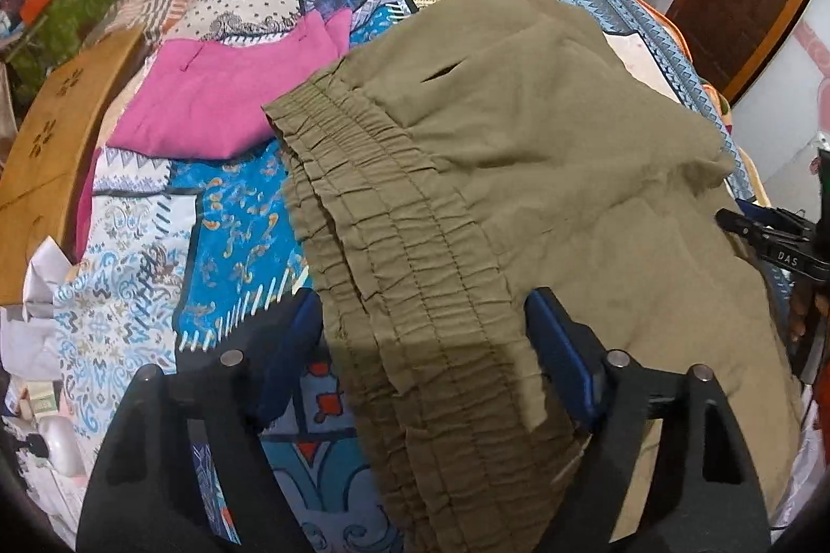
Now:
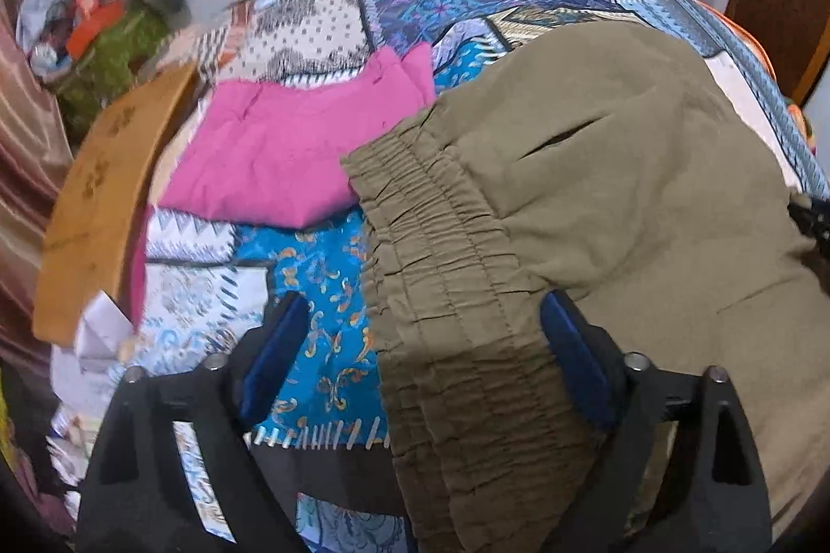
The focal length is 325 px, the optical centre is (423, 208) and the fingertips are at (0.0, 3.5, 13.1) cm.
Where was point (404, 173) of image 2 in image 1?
[320, 111]
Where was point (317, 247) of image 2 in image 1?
[240, 176]
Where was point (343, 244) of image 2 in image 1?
[261, 168]
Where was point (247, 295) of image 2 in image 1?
[178, 218]
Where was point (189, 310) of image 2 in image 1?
[127, 234]
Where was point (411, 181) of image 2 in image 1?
[326, 115]
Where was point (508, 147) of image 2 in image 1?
[405, 81]
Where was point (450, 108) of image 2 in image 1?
[357, 59]
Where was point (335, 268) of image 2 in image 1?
[253, 186]
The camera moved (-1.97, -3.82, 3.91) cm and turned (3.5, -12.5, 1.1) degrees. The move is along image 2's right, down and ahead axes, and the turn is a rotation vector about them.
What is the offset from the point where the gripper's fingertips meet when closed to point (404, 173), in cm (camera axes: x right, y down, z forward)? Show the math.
Match in image 1: (320, 111)
Lens distortion: too large to triangulate
Depth ≈ 15.8 cm
Right of the camera = (x - centre x) * depth / focal length = (404 - 423) * 15.8 / 325 = -0.9 cm
Down from the camera = (y - centre y) * depth / focal length = (173 - 208) * 15.8 / 325 = -1.7 cm
Offset = (right, down, depth) - fingertips = (-0.9, -1.7, 15.8) - (0.0, 3.5, 13.1) = (-0.9, -5.2, 2.7) cm
Is that point where the fingertips would close? no
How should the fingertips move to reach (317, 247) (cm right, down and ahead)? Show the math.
Match in image 1: (240, 176)
Lens distortion: too large to triangulate
Depth ≈ 23.1 cm
Right of the camera ≈ -7.8 cm
Down from the camera ≈ 2.9 cm
Offset = (right, down, depth) - fingertips = (-7.8, 2.9, 23.1) - (0.0, 3.5, 13.1) = (-7.8, -0.6, 10.0) cm
Is that point where the fingertips would close? no
